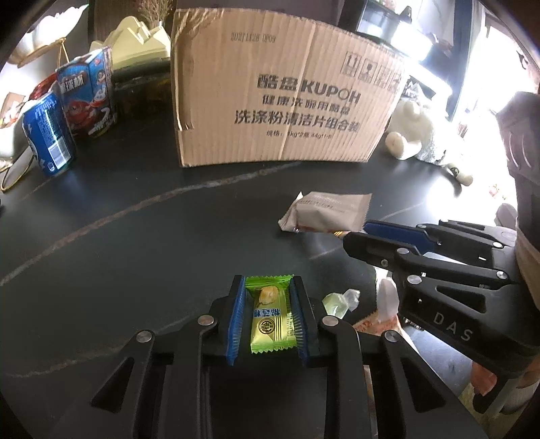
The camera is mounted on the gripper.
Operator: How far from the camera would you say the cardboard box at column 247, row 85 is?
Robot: From the look of it, the cardboard box at column 247, row 85 is 13.4 cm from the camera.
